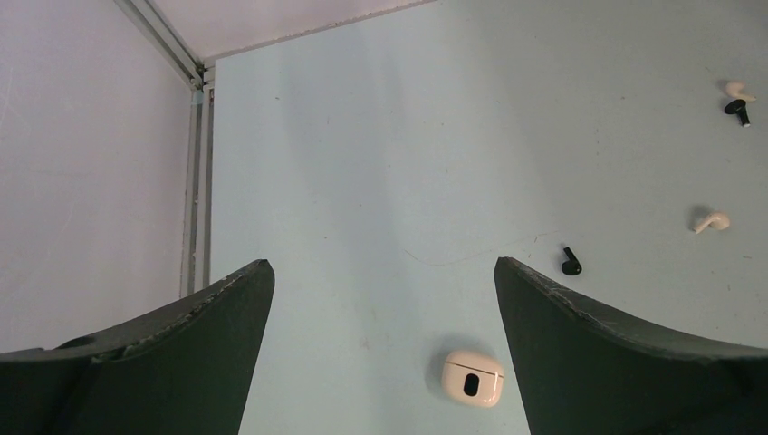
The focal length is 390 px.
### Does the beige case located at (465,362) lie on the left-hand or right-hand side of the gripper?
Right

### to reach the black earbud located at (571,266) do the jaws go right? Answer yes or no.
Yes

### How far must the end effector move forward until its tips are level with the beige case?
~1.8 in

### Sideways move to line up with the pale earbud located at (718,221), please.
Right 12.9 in

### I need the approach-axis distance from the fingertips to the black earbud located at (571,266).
~5.1 in

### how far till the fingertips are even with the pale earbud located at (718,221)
~6.2 in

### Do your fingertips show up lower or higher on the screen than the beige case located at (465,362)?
Higher

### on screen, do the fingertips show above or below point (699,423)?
Above

